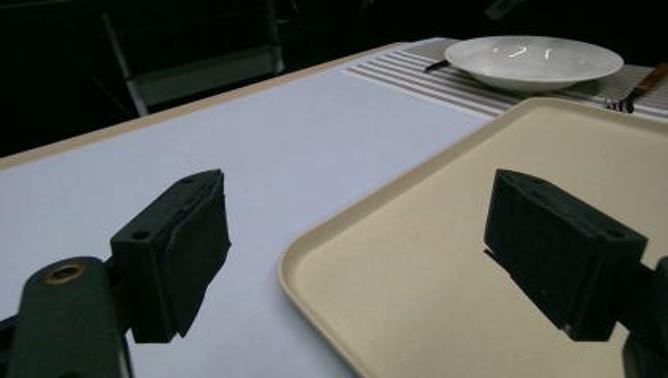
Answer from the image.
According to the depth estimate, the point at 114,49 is 1408 mm from the camera.
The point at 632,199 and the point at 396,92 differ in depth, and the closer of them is the point at 632,199.
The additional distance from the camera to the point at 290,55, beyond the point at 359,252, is 1603 mm.
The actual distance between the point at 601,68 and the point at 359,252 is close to 408 mm.
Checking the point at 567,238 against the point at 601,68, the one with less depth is the point at 567,238.
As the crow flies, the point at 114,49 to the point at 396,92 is 1438 mm.
